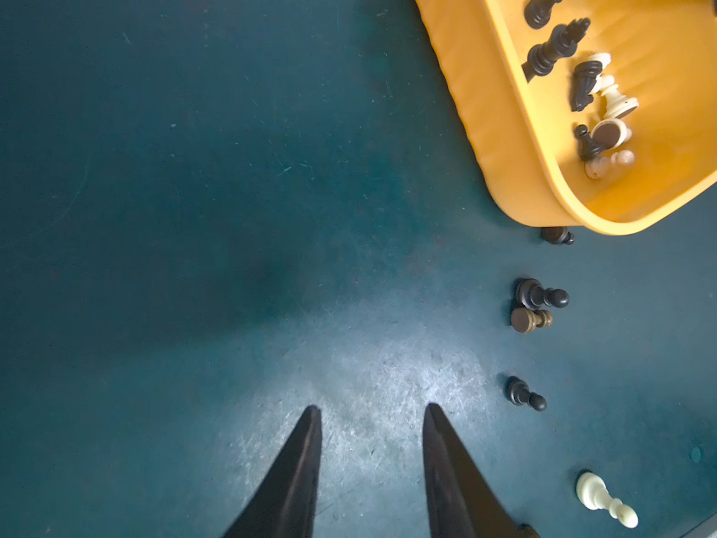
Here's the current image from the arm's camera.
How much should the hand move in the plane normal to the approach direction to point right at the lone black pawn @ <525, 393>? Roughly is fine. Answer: You'd move 10cm right and 8cm down.
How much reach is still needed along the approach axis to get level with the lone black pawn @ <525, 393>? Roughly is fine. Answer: I'd say 8cm.
